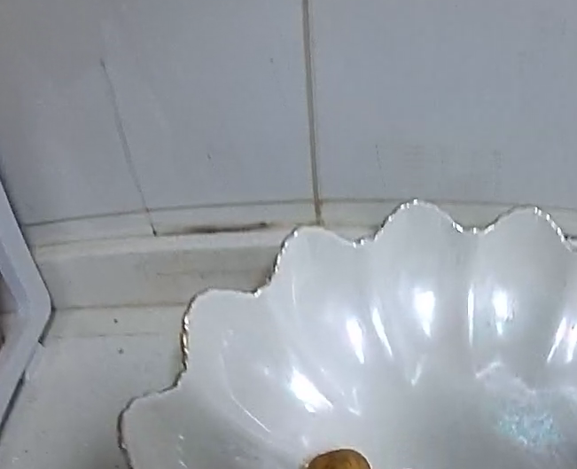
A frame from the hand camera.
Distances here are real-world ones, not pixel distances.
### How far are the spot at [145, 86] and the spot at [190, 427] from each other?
It comes to 18 centimeters.

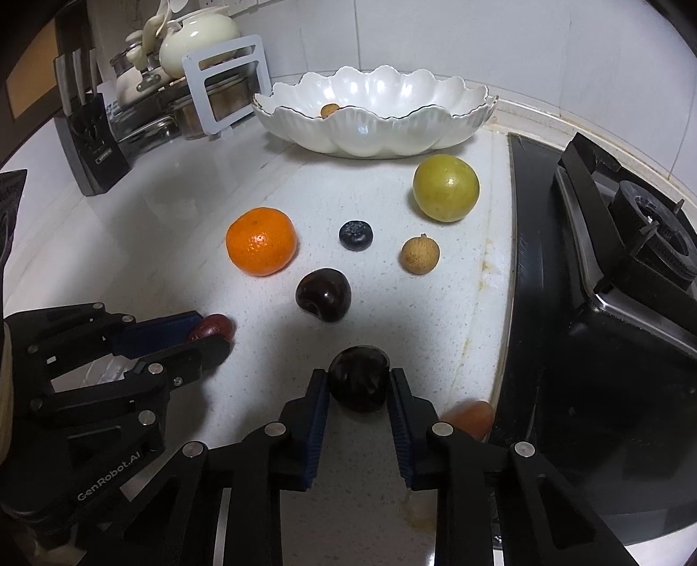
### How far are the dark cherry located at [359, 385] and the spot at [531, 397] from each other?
It comes to 8 centimeters.

